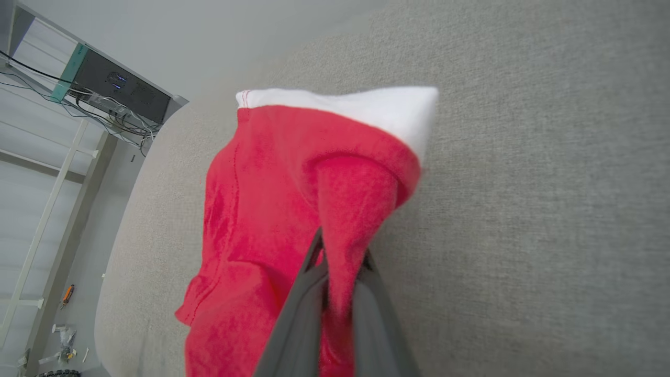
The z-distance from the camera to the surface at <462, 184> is 15 centimetres.
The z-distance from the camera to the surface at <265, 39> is 64 centimetres.
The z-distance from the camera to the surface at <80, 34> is 67 centimetres.
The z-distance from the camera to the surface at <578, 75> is 14 centimetres.
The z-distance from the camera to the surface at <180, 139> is 47 centimetres.
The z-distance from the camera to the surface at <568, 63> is 15 centimetres.
